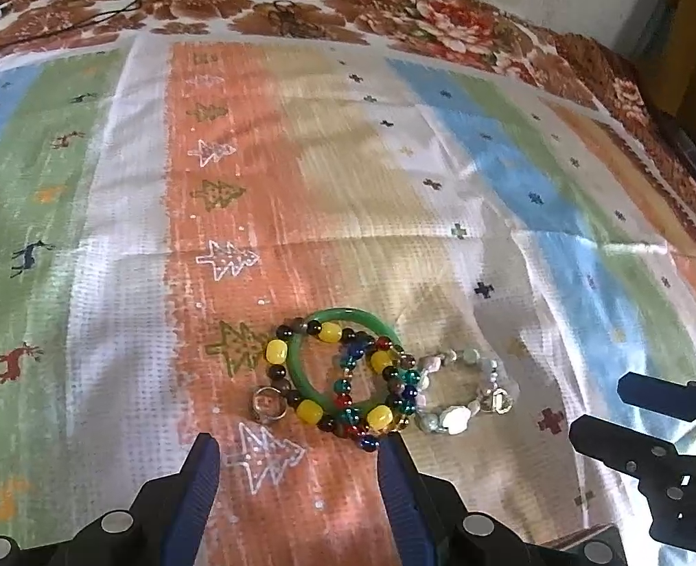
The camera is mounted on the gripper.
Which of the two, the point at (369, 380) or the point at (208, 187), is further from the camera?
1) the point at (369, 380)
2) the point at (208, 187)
2
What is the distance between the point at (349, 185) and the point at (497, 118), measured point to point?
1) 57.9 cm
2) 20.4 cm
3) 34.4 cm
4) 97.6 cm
3
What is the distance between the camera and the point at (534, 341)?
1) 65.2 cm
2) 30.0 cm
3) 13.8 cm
2
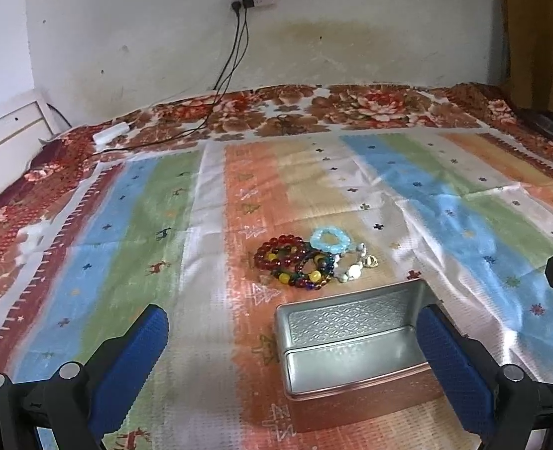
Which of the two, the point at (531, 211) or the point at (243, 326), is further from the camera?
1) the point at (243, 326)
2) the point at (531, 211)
2
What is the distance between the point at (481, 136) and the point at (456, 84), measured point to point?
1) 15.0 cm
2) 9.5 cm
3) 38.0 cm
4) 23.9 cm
3
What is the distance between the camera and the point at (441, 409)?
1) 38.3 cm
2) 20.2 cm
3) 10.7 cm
2
